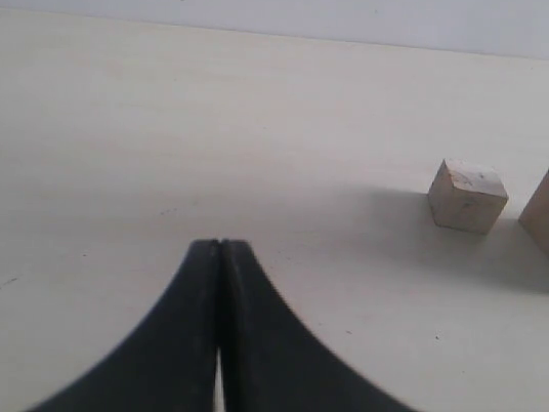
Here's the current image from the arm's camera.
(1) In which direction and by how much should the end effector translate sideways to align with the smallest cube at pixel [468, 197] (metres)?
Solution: 0.18 metres to the right
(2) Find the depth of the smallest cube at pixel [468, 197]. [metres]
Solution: 0.38 metres
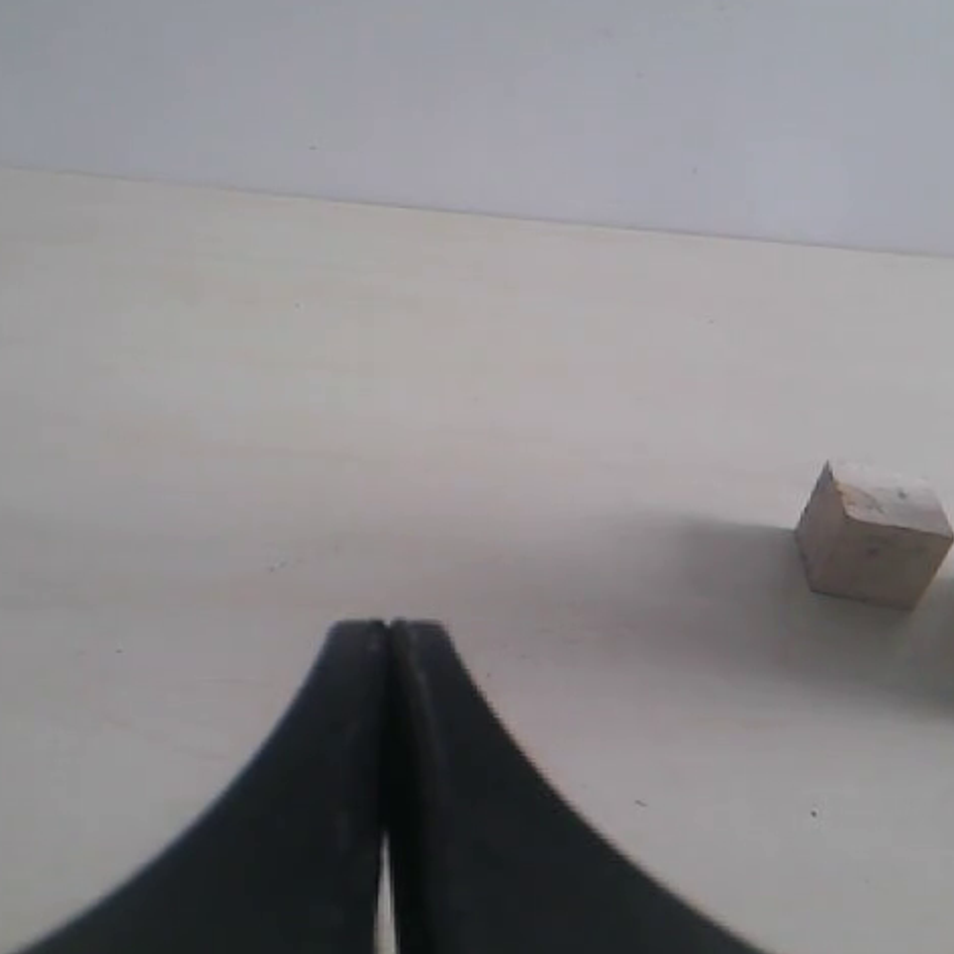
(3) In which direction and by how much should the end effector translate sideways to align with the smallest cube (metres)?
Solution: 0.18 metres to the right
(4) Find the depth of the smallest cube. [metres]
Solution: 0.38 metres
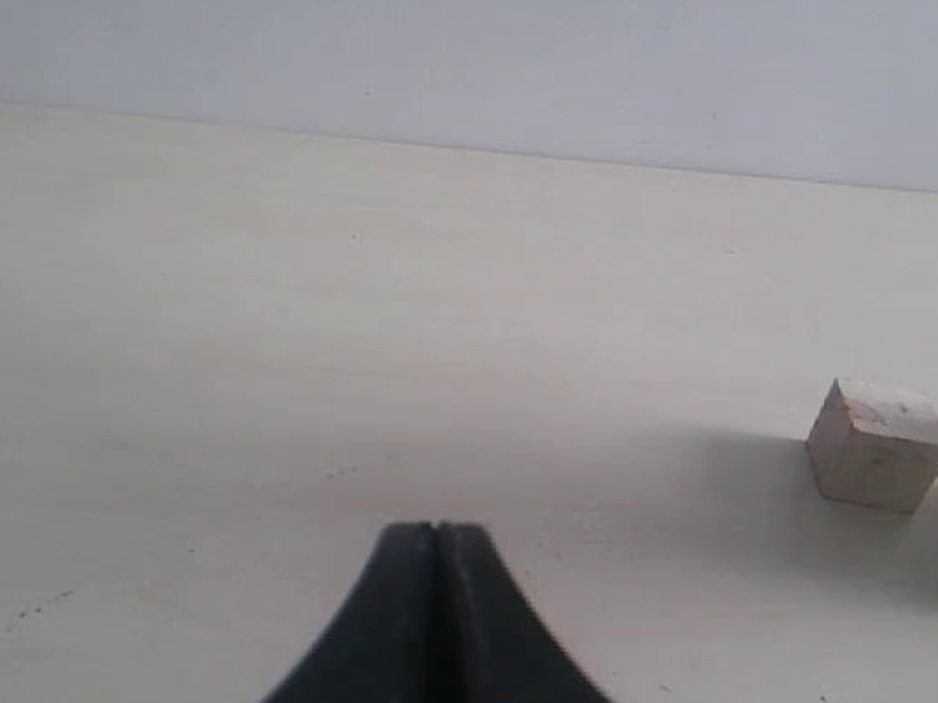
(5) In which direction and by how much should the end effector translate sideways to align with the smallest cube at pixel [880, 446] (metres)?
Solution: 0.18 metres to the right
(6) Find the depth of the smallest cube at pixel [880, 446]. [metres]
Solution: 0.38 metres
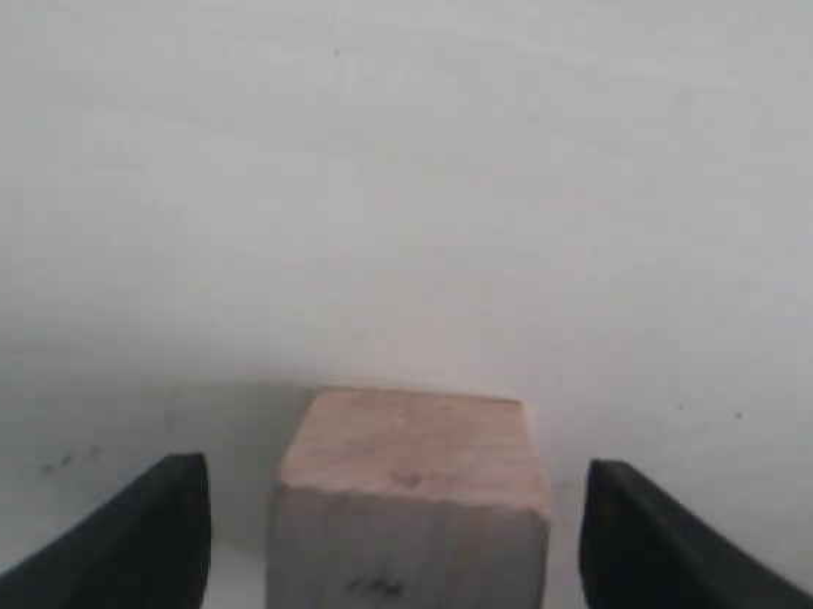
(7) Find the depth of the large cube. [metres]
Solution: 0.10 metres
